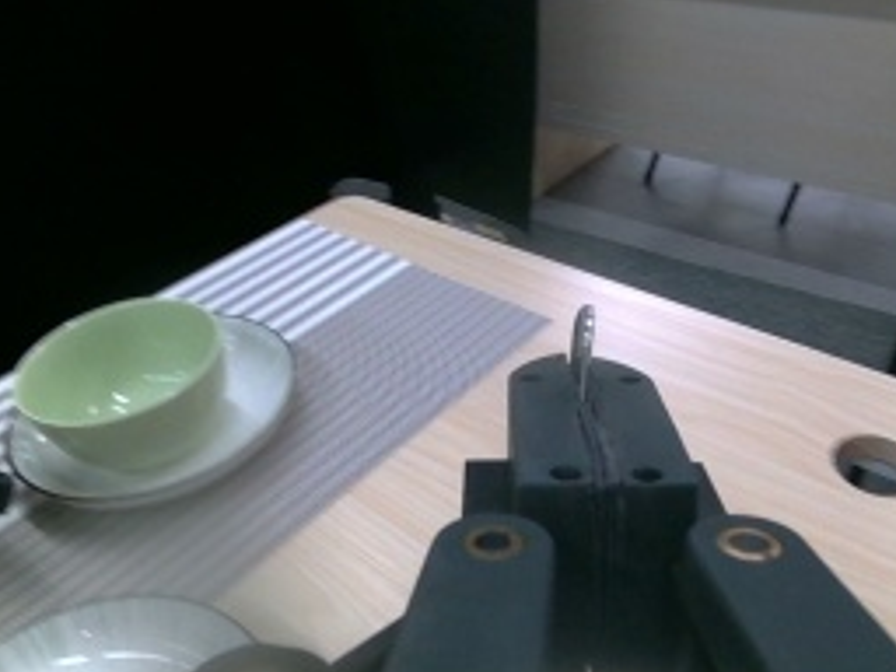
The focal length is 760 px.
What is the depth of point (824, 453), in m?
0.453
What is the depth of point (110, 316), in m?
0.497
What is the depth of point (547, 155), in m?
2.098
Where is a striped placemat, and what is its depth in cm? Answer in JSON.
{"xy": [397, 334], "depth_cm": 57.6}
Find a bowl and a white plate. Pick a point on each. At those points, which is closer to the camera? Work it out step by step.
Bowl: pixel (117, 376), depth ~ 50.2 cm
White plate: pixel (82, 484), depth ~ 44.8 cm
Depths: 44.8 < 50.2
Answer: white plate
